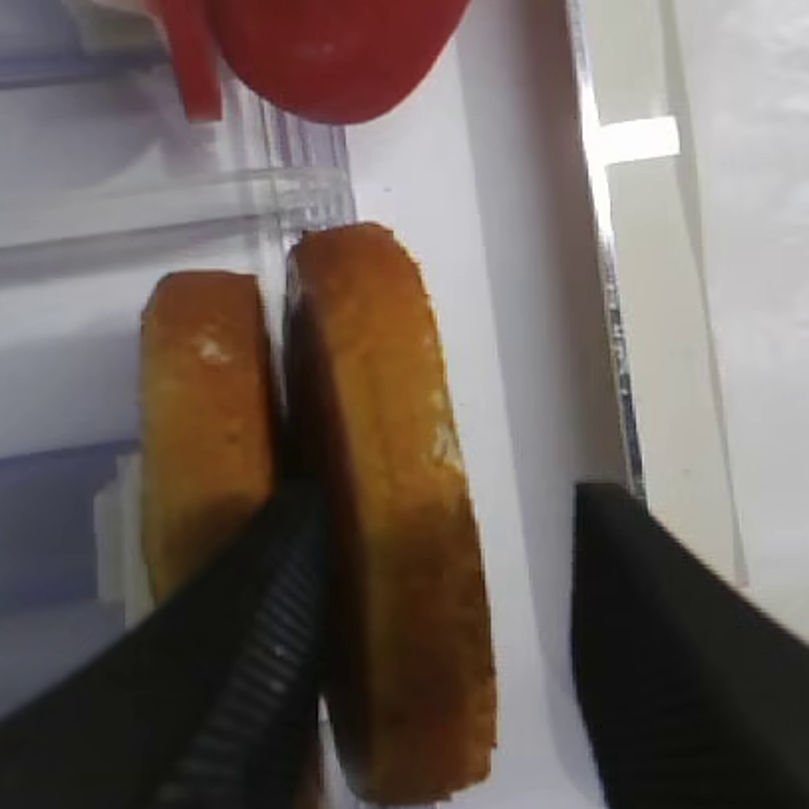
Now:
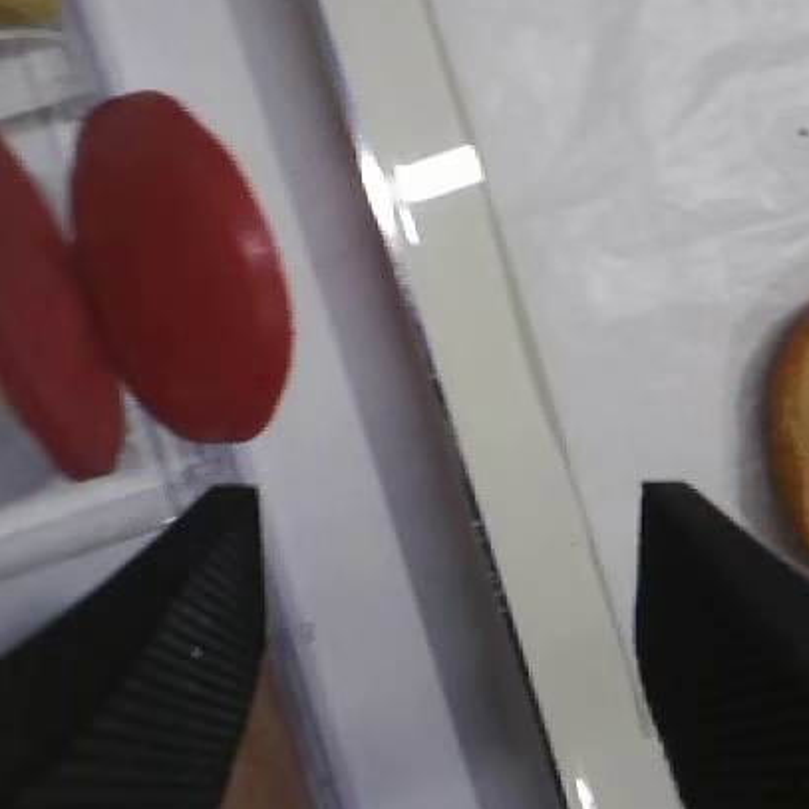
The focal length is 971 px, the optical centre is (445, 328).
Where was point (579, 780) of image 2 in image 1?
hidden
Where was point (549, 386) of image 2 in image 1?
[696, 174]
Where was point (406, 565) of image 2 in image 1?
[507, 351]
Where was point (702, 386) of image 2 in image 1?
out of view
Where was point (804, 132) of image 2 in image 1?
out of view
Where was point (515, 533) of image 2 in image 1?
[636, 333]
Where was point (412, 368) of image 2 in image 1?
[546, 128]
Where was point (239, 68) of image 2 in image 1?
out of view
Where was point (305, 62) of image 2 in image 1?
out of view
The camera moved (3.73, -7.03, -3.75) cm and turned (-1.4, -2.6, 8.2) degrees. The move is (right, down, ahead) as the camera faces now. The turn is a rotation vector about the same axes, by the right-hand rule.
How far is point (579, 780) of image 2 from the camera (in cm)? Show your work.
Same point in image 1: hidden, so can't triangulate
Estimated depth ≈ 27.7 cm
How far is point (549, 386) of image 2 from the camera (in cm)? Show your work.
Same point in image 1: (696, 174)
Lens distortion: small
With the camera's turn undone = (696, 174) rotated by (1.4, 2.6, -8.2) degrees = (718, 110)
Shift in y = 110 - 386 = -276 px
Pixels from centre = 110 - 328 = -218 px
Depth = (focal length * move down - pixels from centre * move ahead) / shift = (971 * (-7.03) - (-218) * (-3.75)) / (-276) = (-6826.13 - 817.5) / (-276) = -7643.63 / (-276) = 27.7 cm
